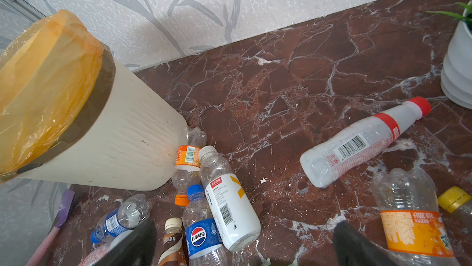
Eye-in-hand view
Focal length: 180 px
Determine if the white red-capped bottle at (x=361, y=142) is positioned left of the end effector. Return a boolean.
false

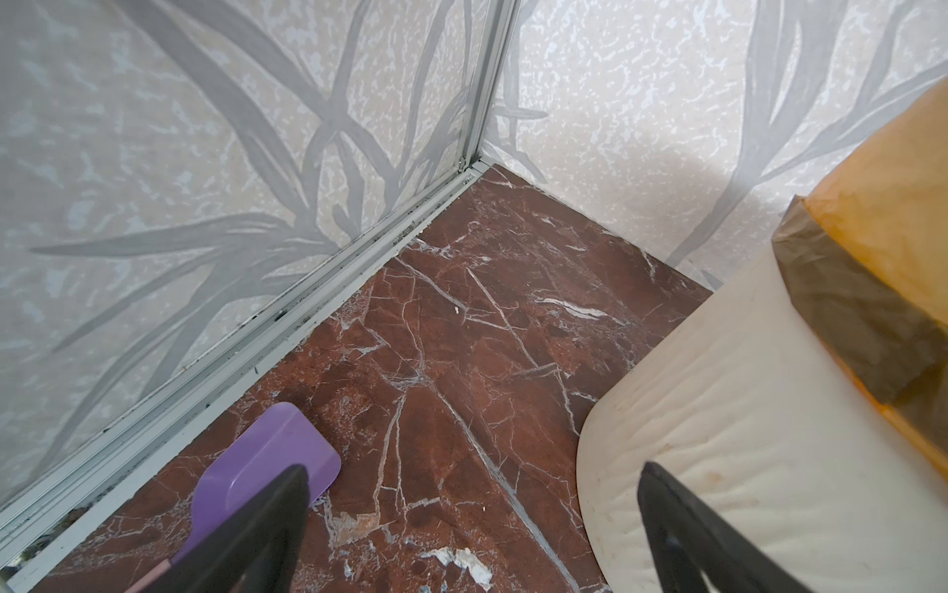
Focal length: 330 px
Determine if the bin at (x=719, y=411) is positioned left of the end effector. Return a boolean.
false

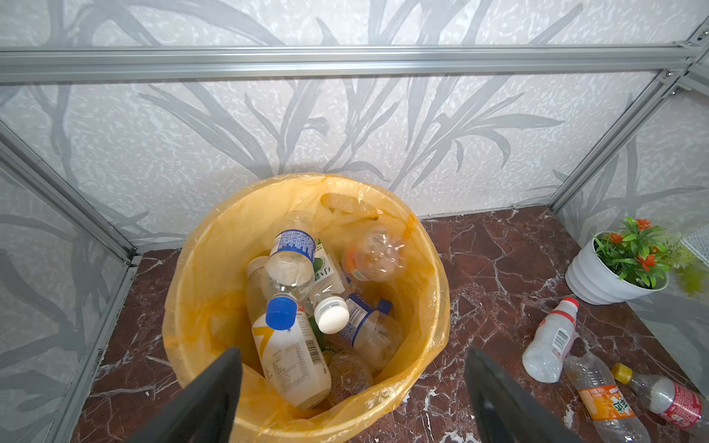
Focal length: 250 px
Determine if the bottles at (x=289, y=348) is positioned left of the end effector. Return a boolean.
true

